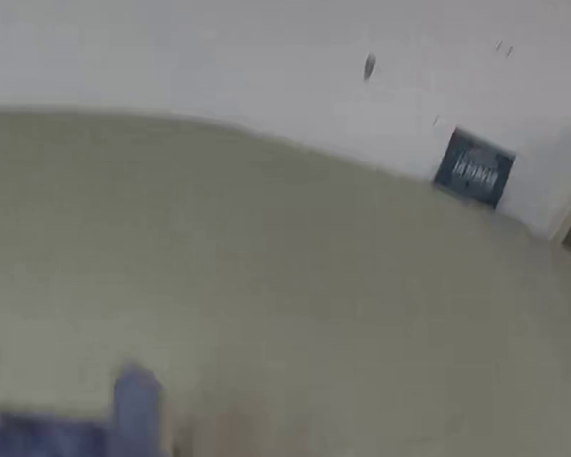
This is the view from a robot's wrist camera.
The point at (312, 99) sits 86.9 cm from the camera.
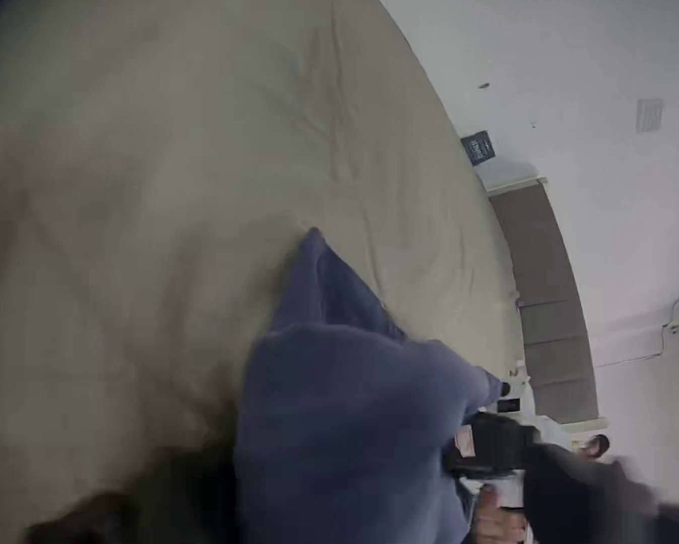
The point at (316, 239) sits 13.6 cm from the camera.
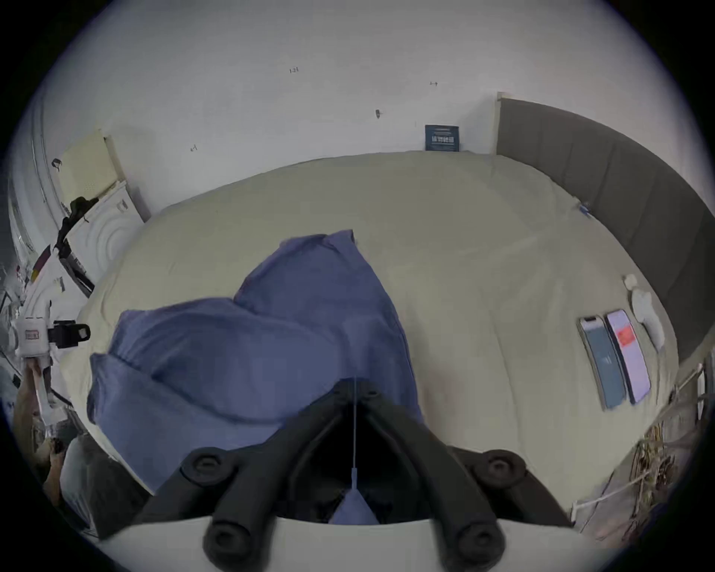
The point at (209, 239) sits 45.4 cm from the camera.
